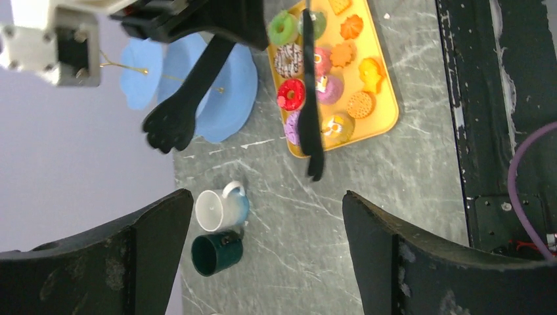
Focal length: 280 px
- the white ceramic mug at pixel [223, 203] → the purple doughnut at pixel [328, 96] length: 298mm.
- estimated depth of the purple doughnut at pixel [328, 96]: 512mm.
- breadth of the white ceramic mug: 84mm.
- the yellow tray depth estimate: 491mm.
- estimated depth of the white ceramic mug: 588mm.
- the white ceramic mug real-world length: 120mm.
